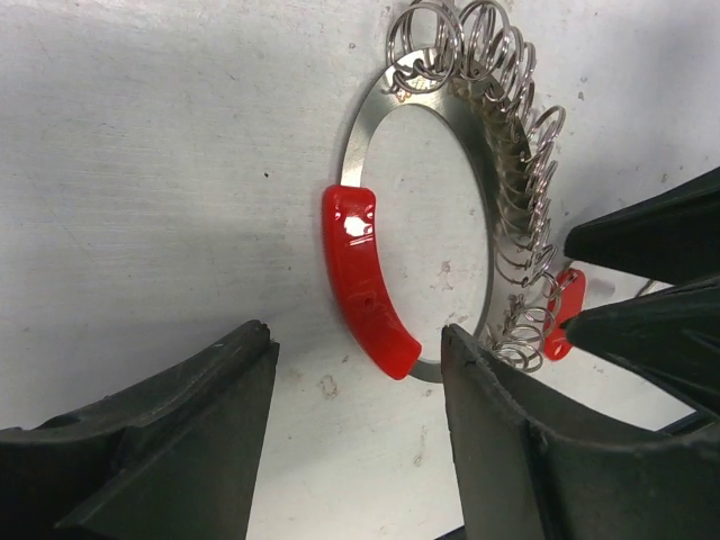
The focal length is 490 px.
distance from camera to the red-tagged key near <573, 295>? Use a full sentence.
Seen from the camera, the red-tagged key near <573, 295> lies at a depth of 9.3 inches.
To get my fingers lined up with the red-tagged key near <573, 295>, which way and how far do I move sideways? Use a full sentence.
To line the gripper up with the red-tagged key near <573, 295>, it needs to move 4.1 inches right.
